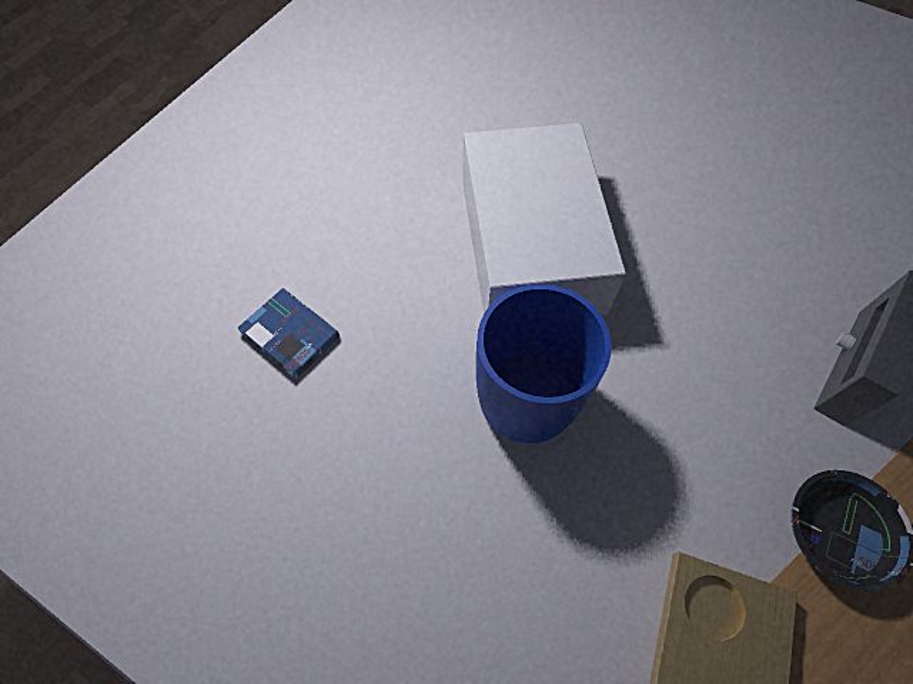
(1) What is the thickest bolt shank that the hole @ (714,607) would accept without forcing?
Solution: ~35 millimetres
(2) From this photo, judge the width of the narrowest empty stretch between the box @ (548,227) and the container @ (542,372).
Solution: ~19 millimetres
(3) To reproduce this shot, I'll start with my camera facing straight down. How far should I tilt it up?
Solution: ~27°
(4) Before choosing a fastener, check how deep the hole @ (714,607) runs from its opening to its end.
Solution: ~6 millimetres
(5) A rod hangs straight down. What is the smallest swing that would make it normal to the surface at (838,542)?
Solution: ~0°
